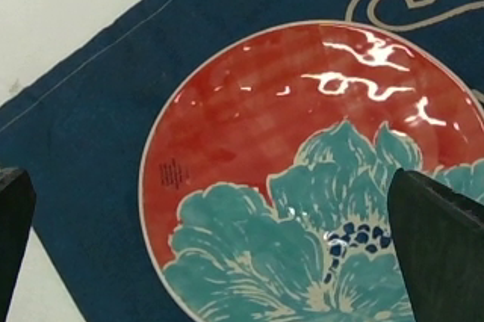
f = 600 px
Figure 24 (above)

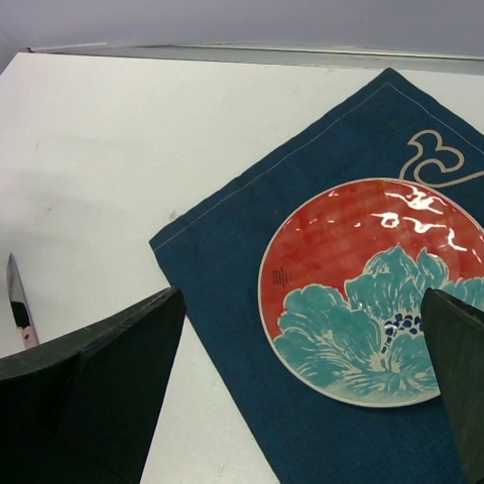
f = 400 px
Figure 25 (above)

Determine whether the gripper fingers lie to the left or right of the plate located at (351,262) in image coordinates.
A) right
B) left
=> B) left
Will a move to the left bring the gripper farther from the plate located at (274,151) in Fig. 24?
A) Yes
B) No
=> A) Yes
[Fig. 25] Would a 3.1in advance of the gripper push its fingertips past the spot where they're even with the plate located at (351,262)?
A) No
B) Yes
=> A) No
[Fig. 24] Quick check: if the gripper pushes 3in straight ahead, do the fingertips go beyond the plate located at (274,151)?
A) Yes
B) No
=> B) No
